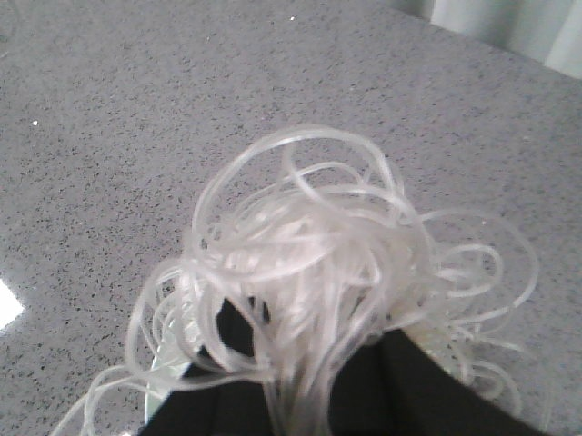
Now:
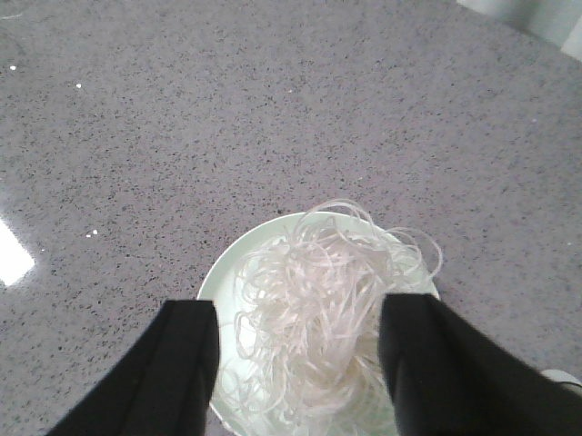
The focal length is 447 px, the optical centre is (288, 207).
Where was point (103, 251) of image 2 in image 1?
[50, 305]
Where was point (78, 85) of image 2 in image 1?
[34, 122]
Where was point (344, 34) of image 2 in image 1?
[317, 58]
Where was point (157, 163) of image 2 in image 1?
[116, 202]
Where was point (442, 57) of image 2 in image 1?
[421, 77]
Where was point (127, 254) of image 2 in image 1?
[78, 308]
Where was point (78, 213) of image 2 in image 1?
[25, 261]
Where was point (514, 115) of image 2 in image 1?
[503, 133]
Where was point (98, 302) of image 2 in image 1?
[41, 368]
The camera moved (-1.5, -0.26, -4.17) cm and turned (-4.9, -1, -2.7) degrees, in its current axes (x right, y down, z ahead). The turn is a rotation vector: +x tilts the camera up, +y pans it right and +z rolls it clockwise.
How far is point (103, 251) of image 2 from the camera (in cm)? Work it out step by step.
Match in image 1: (50, 305)
Lens distortion: small
Without the rotation = (50, 305) rotated by (4.9, 1, 2.7) degrees = (60, 254)
Disparity in x = 60 - 103 = -43 px
Pixels from centre = 60 - 288 = -228 px
Depth = (focal length * move right - pixels from centre * move ahead) / disparity = (447 * (-1.5) - (-228) * (-4.17)) / (-43) = (-670.5 - 950.76) / (-43) = -1621.26 / (-43) = 37.7 cm
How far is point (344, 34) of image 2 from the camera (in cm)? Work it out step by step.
Match in image 1: (317, 58)
Lens distortion: small
Without the rotation = (317, 58) rotated by (4.9, 1, 2.7) degrees = (334, 16)
Disparity in y = 16 - 34 = -18 px
Pixels from centre = 16 - 207 = -191 px
Depth = (focal length * move down - pixels from centre * move ahead) / disparity = (447 * (-0.26) - (-191) * (-4.17)) / (-18) = (-116.22 - 796.47) / (-18) = -912.69 / (-18) = 50.7 cm
